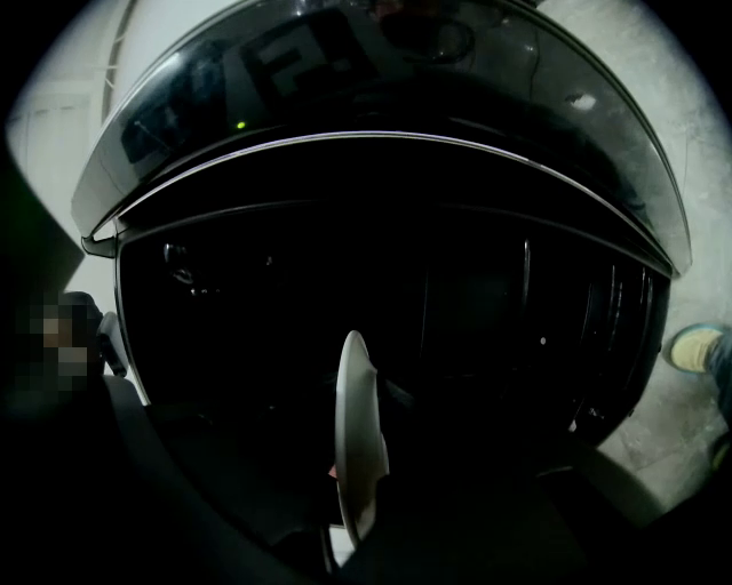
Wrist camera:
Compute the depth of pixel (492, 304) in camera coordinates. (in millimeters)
Approx. 331 millimeters
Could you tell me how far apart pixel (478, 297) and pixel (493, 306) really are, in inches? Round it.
Approx. 2 inches
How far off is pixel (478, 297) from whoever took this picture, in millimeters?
Approx. 328 millimeters
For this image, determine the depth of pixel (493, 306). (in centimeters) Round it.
Approx. 33 centimeters
